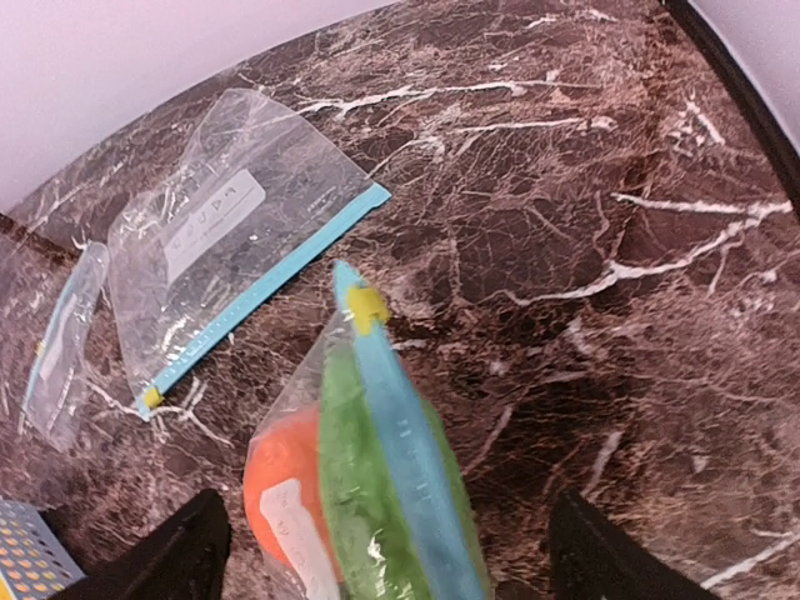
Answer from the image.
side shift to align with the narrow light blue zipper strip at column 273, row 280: 2.9in to the left
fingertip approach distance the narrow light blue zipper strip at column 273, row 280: 7.2in
